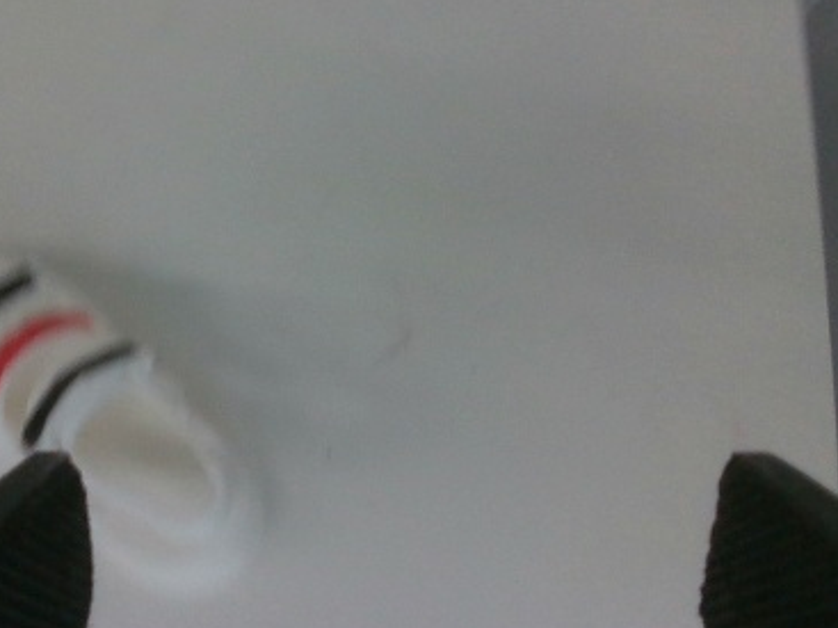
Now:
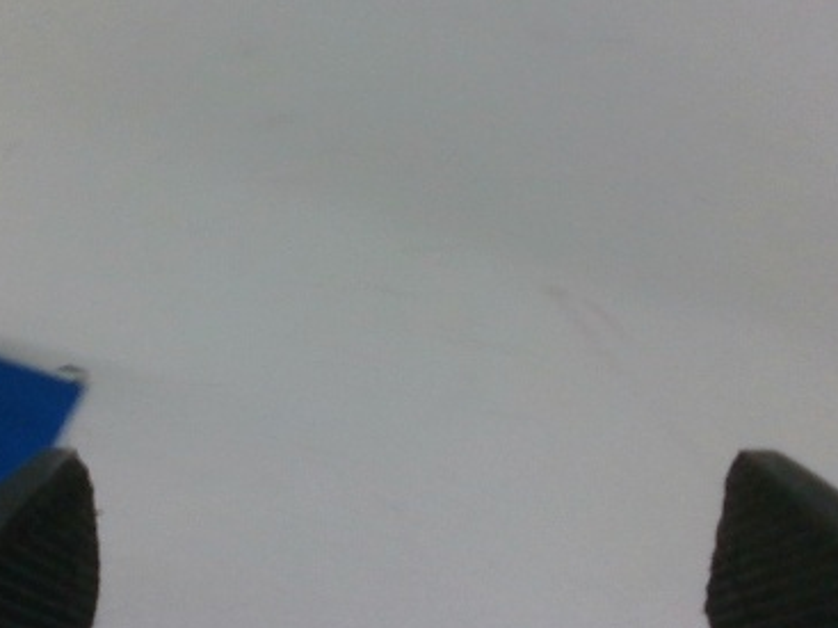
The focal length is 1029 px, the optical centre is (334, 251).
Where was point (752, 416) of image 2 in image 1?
[427, 38]
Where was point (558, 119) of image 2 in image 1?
out of view
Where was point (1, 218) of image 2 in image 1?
out of view
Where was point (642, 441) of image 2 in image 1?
[327, 62]
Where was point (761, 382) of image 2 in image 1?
[436, 11]
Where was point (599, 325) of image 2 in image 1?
out of view
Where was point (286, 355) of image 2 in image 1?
out of view
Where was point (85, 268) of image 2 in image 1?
out of view
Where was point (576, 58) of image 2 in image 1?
out of view
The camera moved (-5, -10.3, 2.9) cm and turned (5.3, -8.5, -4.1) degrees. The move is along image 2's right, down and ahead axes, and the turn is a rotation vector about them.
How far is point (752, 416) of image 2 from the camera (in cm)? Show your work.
Match in image 1: (427, 38)
Lens distortion: small
With the camera's turn undone = (427, 38) rotated by (-5.3, 8.5, 4.1) degrees = (594, 144)
Shift in y = 144 − 416 = -272 px
Pixels from centre = 144 − 251 = -107 px
Depth = (focal length × move down − pixels from centre × move ahead) ÷ shift = (1029 × (-10.3) − (-107) × 2.9) ÷ (-272) = (-10598.7 − (-310.3)) ÷ (-272) = -10288.4 ÷ (-272) = 37.8 cm
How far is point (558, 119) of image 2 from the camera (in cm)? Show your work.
Match in image 1: out of view, so can't triangulate
Depth by eye ≈ 44.7 cm
